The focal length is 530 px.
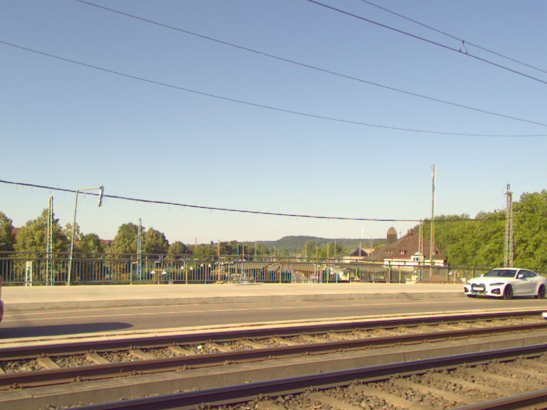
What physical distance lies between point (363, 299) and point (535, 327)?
9402mm

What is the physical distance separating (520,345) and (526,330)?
52.7 inches

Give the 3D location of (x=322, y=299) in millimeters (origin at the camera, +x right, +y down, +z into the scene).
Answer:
(1601, 3112, 18224)

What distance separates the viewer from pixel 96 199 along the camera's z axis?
18.2m

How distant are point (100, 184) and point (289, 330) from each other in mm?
11516

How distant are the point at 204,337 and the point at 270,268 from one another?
55.9 feet

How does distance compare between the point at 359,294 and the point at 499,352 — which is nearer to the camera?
the point at 499,352

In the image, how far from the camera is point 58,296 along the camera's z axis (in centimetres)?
1448

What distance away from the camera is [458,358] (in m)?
7.30

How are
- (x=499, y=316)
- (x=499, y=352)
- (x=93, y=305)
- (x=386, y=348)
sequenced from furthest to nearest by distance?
(x=93, y=305) > (x=499, y=316) > (x=499, y=352) > (x=386, y=348)

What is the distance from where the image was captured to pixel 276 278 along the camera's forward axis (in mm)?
25185

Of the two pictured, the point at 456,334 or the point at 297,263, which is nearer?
the point at 456,334

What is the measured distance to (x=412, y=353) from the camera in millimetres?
7682

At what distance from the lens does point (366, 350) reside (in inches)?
280

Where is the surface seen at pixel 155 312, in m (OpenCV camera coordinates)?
(-2.92, 2.58, 12.79)

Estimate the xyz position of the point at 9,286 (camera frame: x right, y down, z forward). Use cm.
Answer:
(-467, 137, 876)

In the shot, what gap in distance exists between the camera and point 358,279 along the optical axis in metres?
27.7

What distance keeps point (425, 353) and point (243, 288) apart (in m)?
12.4

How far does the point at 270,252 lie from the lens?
25.4 metres

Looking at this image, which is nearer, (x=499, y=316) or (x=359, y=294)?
(x=499, y=316)

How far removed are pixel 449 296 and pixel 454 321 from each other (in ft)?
35.0

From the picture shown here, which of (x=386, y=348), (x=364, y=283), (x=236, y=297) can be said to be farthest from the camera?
(x=364, y=283)

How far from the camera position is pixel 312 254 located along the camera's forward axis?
88.8 ft
